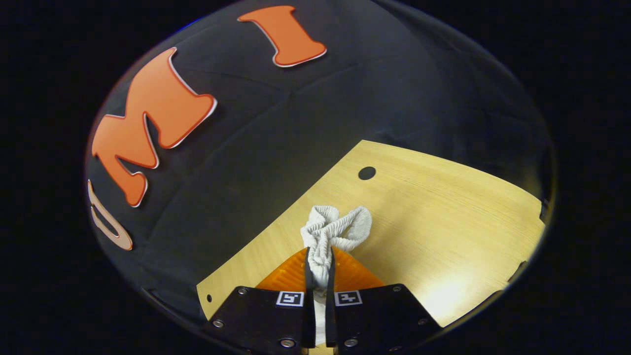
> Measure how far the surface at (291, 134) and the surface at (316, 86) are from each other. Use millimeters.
Looks like 188 mm.
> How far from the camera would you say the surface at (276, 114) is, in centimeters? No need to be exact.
Around 38 cm.
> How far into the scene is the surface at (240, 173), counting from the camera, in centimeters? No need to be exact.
The surface at (240, 173) sits about 39 cm away.
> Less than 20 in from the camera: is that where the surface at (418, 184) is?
yes
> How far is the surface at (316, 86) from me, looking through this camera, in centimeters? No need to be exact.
Roughly 39 cm.
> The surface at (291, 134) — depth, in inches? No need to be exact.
16 in or so.
